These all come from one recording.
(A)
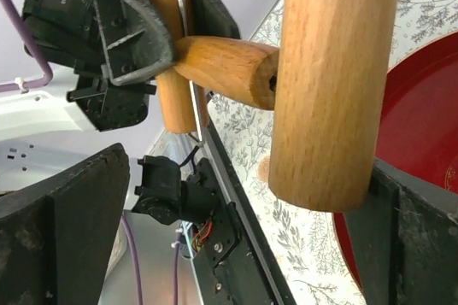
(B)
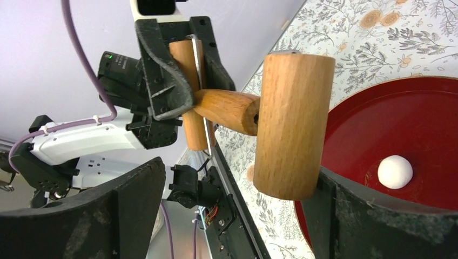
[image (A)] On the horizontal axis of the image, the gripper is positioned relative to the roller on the left.
